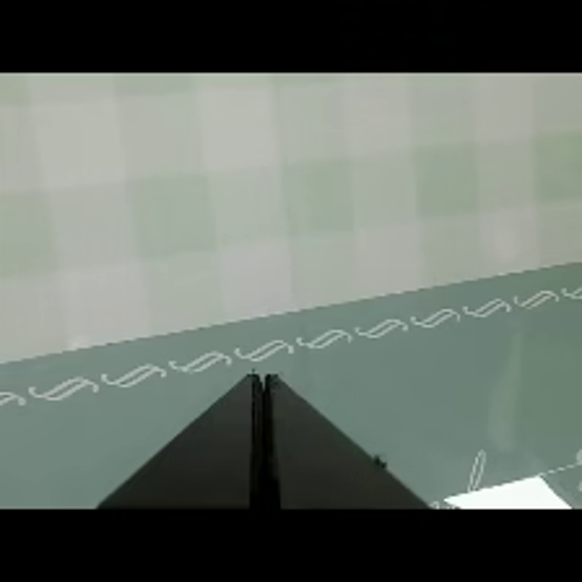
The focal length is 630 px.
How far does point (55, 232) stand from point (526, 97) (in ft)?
0.915

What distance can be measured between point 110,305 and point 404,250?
0.166m

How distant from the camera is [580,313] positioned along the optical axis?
15.63 inches

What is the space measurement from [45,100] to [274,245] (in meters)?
0.133

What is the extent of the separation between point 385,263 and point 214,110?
0.127m

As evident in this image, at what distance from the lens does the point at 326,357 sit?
1.154 feet

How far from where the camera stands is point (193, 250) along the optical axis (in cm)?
32.6

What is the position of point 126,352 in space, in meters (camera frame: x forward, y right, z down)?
(0.321, -0.075, 0.026)

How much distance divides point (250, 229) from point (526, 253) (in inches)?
6.86

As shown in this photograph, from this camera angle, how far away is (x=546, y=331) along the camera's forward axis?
391 mm

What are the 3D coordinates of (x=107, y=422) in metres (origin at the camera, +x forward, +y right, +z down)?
(0.322, -0.084, 0.062)

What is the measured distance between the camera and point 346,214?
0.347m

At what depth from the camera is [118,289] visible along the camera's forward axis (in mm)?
317

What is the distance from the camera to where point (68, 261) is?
1.010ft

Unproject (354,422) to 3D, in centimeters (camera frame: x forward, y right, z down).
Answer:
(36.0, 4.8, 7.0)

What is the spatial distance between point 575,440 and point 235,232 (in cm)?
26.3

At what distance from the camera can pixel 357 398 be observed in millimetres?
359

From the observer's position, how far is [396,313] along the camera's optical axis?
0.361 meters
